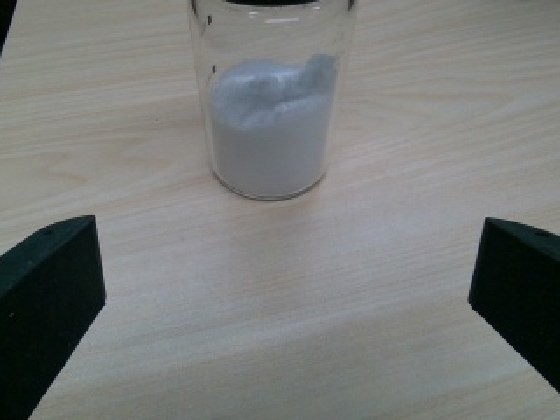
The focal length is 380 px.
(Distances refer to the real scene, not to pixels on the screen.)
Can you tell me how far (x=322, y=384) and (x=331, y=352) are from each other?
0.014 metres

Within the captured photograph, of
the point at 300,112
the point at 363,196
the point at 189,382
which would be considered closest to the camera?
the point at 189,382

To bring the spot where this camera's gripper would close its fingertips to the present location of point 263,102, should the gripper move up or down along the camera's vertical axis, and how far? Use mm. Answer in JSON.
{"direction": "up", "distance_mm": 57}

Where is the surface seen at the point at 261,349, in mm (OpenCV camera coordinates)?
(-8, 60, 162)

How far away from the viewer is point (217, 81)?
17.3 centimetres

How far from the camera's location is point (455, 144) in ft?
0.830

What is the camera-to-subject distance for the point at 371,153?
24.6 centimetres

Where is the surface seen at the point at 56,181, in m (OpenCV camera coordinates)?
(-0.136, -0.018, 0.221)

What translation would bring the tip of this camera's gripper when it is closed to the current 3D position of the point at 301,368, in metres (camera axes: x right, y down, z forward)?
(0.008, 0.058, 0.044)

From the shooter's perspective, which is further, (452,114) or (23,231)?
(452,114)

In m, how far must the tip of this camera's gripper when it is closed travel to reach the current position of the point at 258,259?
0.080

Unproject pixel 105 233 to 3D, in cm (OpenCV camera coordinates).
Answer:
(-9.4, 1.3, 19.8)

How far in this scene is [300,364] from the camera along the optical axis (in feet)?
0.520

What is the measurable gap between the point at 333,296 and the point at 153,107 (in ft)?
0.619

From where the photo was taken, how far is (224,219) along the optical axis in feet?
0.679

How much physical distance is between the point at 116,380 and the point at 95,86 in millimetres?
230

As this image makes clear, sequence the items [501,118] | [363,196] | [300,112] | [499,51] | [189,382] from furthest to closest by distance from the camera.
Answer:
[499,51] → [501,118] → [363,196] → [300,112] → [189,382]

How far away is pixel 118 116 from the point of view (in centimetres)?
26.3

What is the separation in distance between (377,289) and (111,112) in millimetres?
216

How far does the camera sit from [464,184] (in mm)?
230

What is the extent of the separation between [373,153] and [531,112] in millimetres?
124

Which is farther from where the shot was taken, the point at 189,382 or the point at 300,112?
the point at 300,112

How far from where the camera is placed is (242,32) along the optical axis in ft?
0.504

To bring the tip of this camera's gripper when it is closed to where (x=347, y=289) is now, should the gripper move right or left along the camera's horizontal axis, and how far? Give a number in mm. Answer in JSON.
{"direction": "right", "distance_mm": 30}

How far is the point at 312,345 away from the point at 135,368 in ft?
0.246

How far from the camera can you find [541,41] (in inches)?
13.60

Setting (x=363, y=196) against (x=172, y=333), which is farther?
(x=363, y=196)
